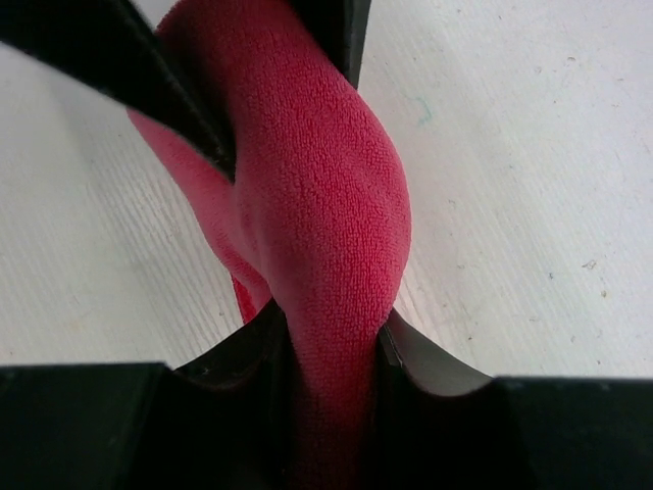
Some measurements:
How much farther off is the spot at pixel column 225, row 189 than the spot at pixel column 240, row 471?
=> 6.7 centimetres
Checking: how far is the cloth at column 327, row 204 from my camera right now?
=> 10.5 centimetres
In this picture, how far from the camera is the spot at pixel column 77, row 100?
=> 17.5 centimetres
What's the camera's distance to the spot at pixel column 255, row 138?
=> 10.7 centimetres
